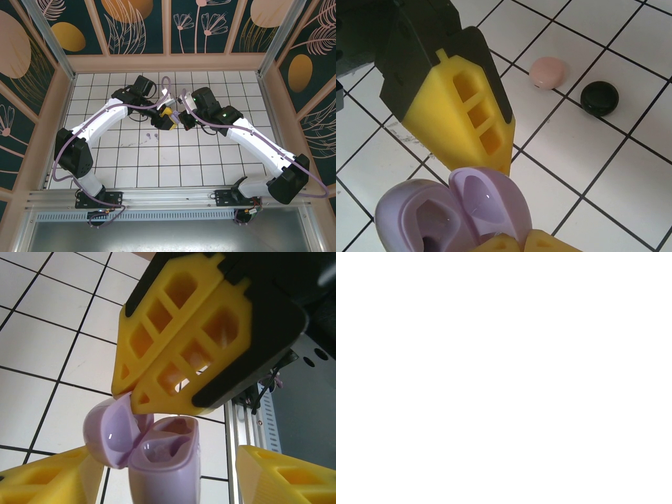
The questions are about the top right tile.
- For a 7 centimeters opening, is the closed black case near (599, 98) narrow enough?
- yes
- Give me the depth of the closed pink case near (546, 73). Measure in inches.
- Approximately 14.0 inches.
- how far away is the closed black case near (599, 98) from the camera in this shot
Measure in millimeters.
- Looks like 329 millimeters.
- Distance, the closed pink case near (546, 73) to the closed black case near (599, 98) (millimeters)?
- I get 81 millimeters.
